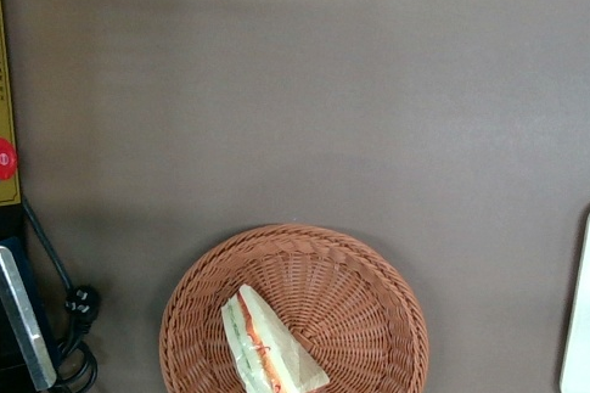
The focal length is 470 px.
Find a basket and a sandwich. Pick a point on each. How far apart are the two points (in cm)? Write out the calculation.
Basket: at (348, 307), depth: about 54.3 cm
Sandwich: at (277, 371), depth: about 45.9 cm
Gap in the image plane: about 8.7 cm
Depth gap = 54.3 - 45.9 = 8.4 cm
Total distance = sqrt(gap in the image plane^2 + depth gap^2) = sqrt(8.7^2 + 8.4^2) = 12.1 cm
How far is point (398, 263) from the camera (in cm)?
55.1
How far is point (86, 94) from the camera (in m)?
0.51
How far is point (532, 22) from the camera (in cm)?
49.7
